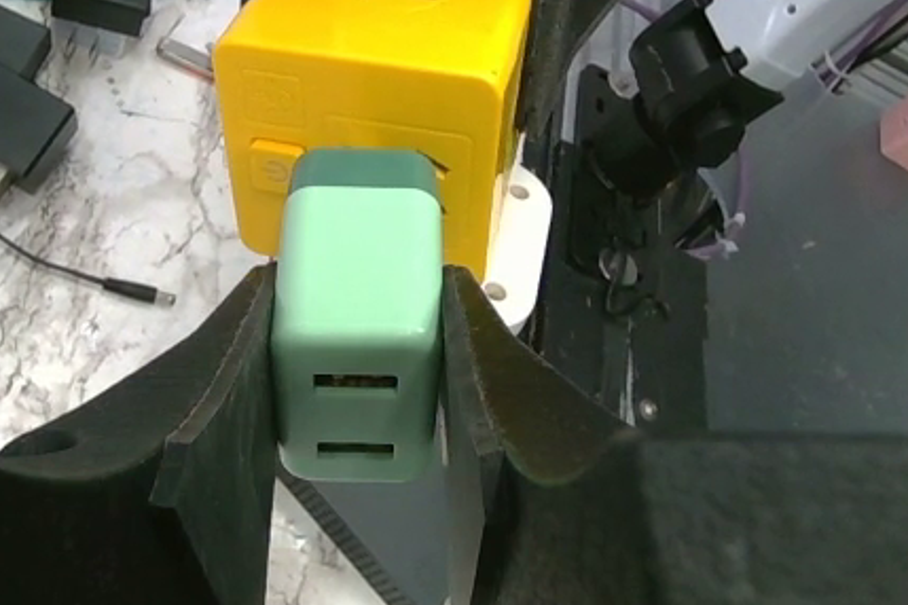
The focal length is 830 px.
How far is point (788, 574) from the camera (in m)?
0.031
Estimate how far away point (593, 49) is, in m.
0.698
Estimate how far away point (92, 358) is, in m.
0.392
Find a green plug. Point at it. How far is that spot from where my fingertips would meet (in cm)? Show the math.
Where the fingertips would meet: pixel (363, 286), depth ≈ 14.9 cm
Green plug: pixel (358, 265), depth ≈ 12.8 cm
Ahead = object depth − fingertip depth = 12.8 − 14.9 = -2.1 cm
Right of the fingertips ≈ 0.0 cm
Down from the fingertips ≈ -0.6 cm
Distance = √(ahead² + right² + down²) = √((-2.1)² + 0.0² + (-0.6)²) = 2.2 cm
